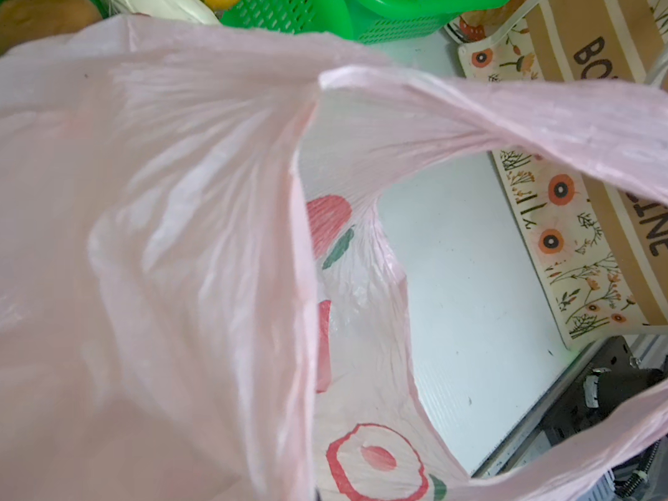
**distance the spot at pixel (602,380) and the spot at pixel (543,404)
Give it in m. A rough figure will do.**
0.08m.

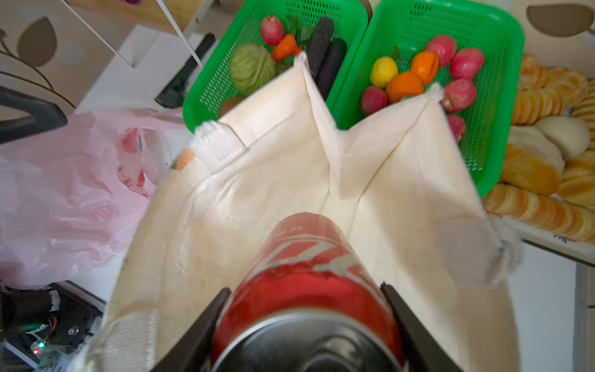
**distance the spot at pixel (134,18) and the spot at pixel (116,244)
Give it in m. A rough figure will do.**
0.38m.

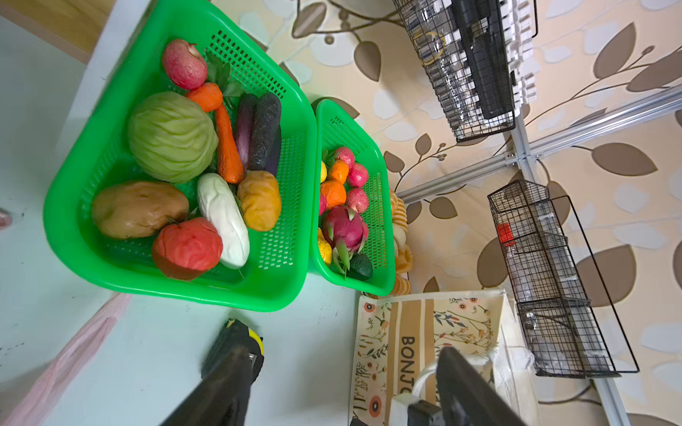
**distance the spot at pixel (110,57) and the spot at pixel (636,132)
Give it in m. A rough figure will do.**
0.94m.

